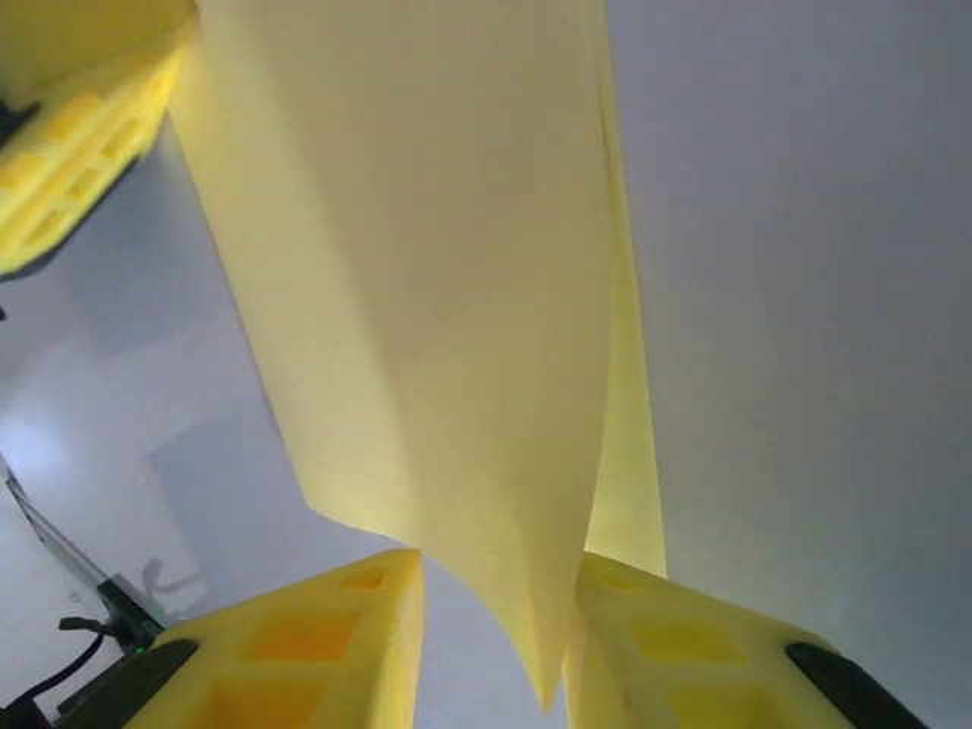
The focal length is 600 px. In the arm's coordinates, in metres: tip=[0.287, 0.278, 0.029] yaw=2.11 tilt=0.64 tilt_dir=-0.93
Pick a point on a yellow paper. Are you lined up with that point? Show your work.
Yellow paper: pixel (397, 158)
Going straight down, the gripper lands at: (544, 519)
Gap right in the image: about -0.030 m
Gap up in the image: about 0.057 m
Image right, in the arm's axes = (cos(yaw), sin(yaw)) = (cos(2.11), sin(2.11)) = (-0.513, 0.858)
Image up, in the arm's axes = (-sin(yaw), cos(yaw)) = (-0.858, -0.513)
Move = gap right * image right + gap up * image up = -0.030 * (-0.513, 0.858) + 0.057 * (-0.858, -0.513) = (-0.034, -0.055) m
New position = tip + move = (0.287, 0.278) + (-0.034, -0.055) = (0.253, 0.223) m
Distance to move = sqrt((-0.034)^2 + (-0.055)^2) = 0.065 m
Lined up (within 0.02 m)? 0.065 >= 0.02, so no
